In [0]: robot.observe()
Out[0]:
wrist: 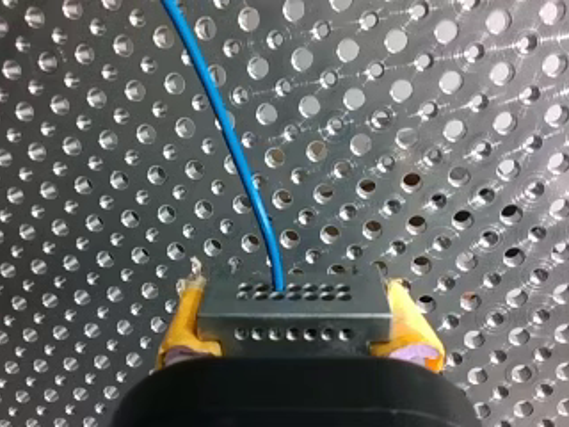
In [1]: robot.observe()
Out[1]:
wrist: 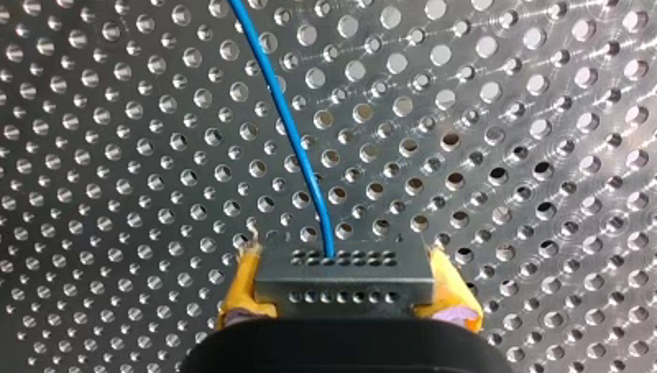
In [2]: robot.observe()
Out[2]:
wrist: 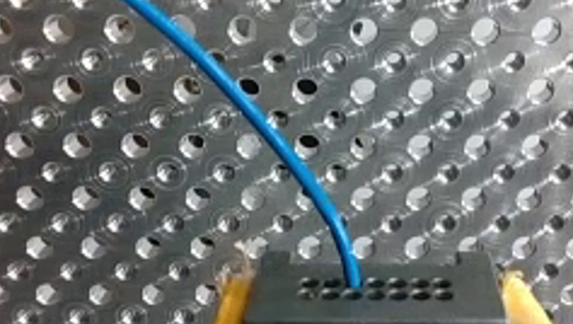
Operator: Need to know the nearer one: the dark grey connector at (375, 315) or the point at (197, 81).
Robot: the dark grey connector at (375, 315)
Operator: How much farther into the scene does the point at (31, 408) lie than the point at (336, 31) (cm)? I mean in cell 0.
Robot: roughly 9.3 cm
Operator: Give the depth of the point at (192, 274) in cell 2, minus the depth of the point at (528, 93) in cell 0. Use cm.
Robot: 5.7 cm
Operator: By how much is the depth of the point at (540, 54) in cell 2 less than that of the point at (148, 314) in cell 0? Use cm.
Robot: 4.9 cm
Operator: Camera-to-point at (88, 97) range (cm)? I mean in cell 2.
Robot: roughly 25.8 cm
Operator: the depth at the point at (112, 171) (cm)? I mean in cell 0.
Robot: roughly 26.6 cm
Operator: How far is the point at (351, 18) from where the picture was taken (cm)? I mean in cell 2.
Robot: roughly 24.0 cm
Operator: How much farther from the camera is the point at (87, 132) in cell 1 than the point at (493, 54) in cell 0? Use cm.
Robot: 5.6 cm
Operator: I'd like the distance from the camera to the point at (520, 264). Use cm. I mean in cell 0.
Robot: roughly 24.2 cm
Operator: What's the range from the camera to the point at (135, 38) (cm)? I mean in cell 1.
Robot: roughly 25.4 cm
